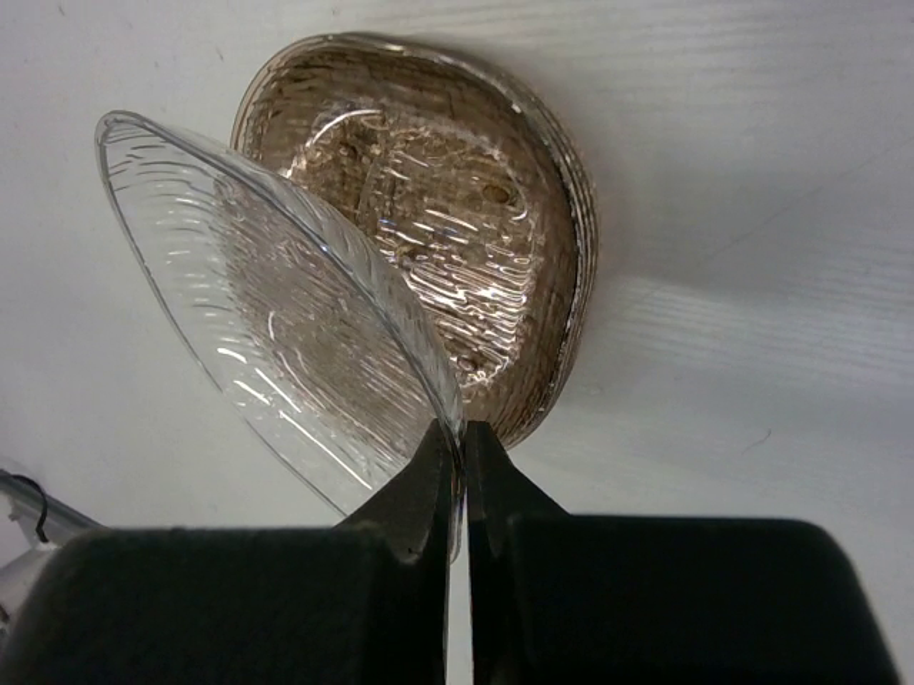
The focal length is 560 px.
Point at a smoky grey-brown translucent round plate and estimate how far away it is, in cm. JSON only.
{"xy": [433, 150], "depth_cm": 18.1}
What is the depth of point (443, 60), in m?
0.160
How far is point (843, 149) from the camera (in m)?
0.147
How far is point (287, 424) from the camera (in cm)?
22.1
